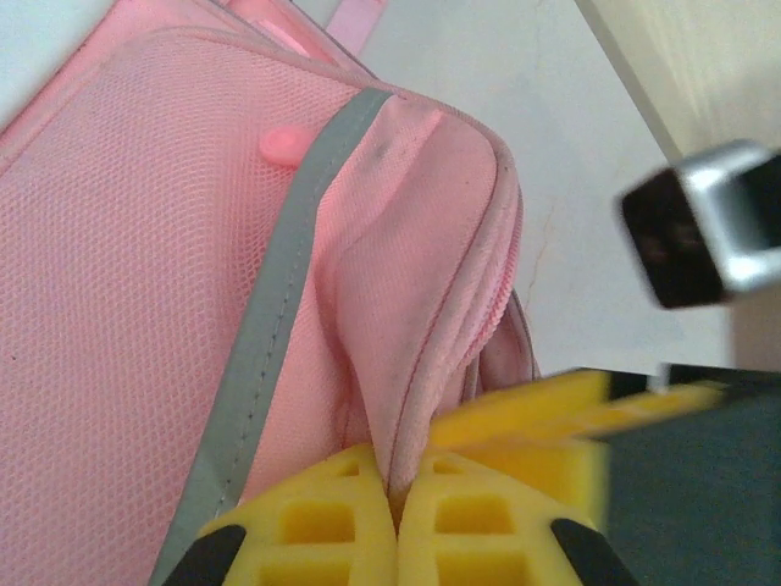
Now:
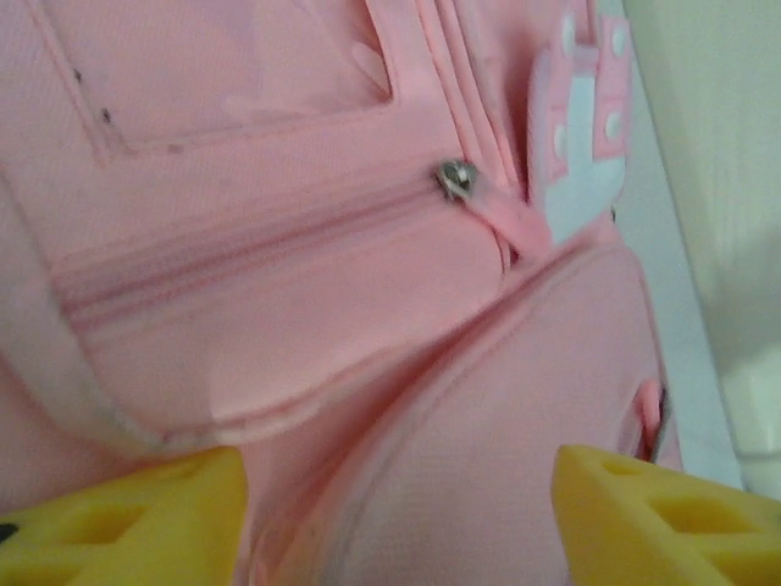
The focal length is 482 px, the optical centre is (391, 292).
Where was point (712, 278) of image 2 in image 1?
[695, 145]
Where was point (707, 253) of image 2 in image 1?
[682, 118]
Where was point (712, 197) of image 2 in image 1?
[669, 53]
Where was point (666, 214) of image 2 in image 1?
[610, 94]
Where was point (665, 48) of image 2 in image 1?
out of view
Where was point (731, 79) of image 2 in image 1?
out of view
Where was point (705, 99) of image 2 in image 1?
out of view
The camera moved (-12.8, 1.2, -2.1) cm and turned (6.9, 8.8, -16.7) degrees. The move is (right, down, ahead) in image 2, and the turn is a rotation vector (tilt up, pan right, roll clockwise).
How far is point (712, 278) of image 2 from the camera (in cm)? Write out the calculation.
In image 1: (695, 145)
Lens distortion: small
Corrected for the turn = (695, 145) rotated by (-6.9, -8.8, 16.7) degrees = (614, 288)
Disparity in x = 614 - 712 = -98 px
Pixels from centre = 614 - 391 = 223 px
Depth = (focal length * move right - pixels from centre * move ahead) / disparity = (482 * (-12.8) - 223 * (-2.1)) / (-98) = (-6169.6 - (-468.3)) / (-98) = -5701.3 / (-98) = 58.2 cm
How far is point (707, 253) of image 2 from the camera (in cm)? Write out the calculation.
In image 1: (682, 118)
Lens distortion: small
Corrected for the turn = (682, 118) rotated by (-6.9, -8.8, 16.7) degrees = (609, 262)
Disparity in x = 609 - 707 = -98 px
Pixels from centre = 609 - 391 = 218 px
Depth = (focal length * move right - pixels from centre * move ahead) / disparity = (482 * (-12.8) - 218 * (-2.1)) / (-98) = (-6169.6 - (-457.8)) / (-98) = -5711.8 / (-98) = 58.3 cm
